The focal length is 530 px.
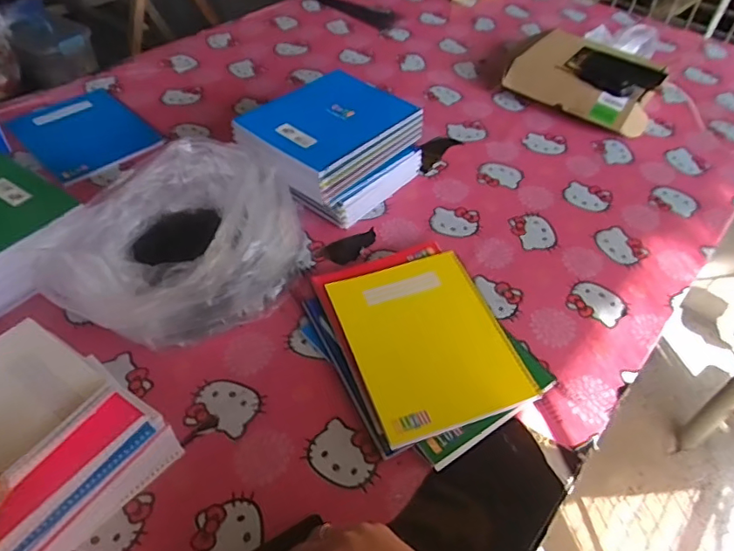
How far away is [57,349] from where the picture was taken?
23.00 inches

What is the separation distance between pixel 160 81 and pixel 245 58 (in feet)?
0.712

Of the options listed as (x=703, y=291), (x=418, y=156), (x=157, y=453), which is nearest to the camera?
(x=157, y=453)

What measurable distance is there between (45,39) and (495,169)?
204.5 centimetres

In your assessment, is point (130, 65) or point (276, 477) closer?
point (276, 477)

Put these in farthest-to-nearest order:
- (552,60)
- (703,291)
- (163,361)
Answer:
(703,291) → (552,60) → (163,361)

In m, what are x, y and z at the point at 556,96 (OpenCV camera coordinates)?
(0.402, -0.380, 1.123)

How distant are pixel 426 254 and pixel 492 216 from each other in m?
0.195

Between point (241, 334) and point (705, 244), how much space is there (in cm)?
79.3

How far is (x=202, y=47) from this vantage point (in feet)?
4.276

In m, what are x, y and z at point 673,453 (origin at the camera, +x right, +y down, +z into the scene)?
(0.952, 0.553, 1.650)

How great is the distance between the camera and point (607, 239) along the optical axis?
89.2 centimetres

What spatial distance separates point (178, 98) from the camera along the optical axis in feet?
3.755

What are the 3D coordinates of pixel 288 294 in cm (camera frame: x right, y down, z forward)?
(-11.4, 2.8, 76.9)

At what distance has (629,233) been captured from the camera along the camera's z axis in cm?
90.7

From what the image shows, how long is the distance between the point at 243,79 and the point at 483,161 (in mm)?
587

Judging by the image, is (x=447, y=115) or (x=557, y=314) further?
(x=447, y=115)

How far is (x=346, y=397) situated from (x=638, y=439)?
1344 mm

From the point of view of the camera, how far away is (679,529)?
1.513 metres

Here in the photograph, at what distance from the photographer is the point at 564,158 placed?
108.1cm

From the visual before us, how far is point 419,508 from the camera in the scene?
58.3cm

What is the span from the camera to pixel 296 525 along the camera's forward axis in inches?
21.94

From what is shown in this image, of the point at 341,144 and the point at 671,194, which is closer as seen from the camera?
the point at 341,144
